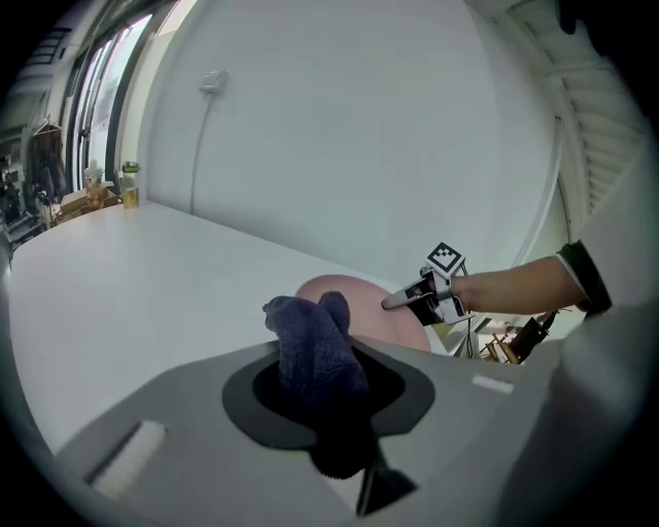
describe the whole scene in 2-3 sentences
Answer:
A large white table sits against a plain white wall, with a window and some bottles and a box at the far left. A person's arm reaches in from the right, with a hand-mounted device carrying a black and white marker, touching a flat pink oval item. A fuzzy purple-blue object is in the foreground, close to the camera.
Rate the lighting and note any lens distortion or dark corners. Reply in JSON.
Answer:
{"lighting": "bright indoor, usable", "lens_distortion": "strong fisheye", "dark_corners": true}
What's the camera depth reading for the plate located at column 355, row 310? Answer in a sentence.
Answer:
It's about 30.1 cm away.
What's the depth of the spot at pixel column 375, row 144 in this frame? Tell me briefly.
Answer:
44.2 cm.
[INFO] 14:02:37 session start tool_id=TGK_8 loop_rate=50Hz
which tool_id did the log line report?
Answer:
TGK_8
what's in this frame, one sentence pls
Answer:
A wide-angle wrist view of a fuzzy purple-blue object in front of the camera over a white table, with a pink oval item and a person's arm wearing a device with a fiducial marker.
